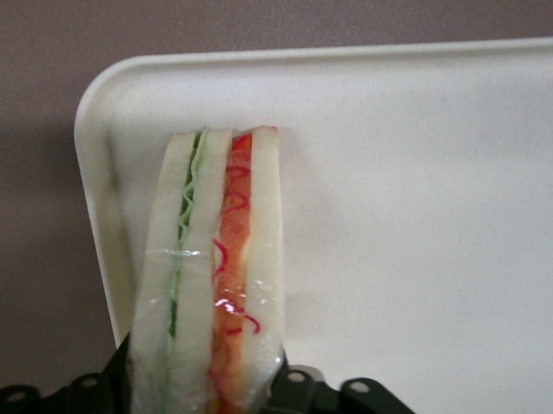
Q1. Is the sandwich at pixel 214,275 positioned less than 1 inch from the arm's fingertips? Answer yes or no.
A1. No

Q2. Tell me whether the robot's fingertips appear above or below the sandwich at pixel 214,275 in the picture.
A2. Below

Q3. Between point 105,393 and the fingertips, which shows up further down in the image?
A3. Point 105,393

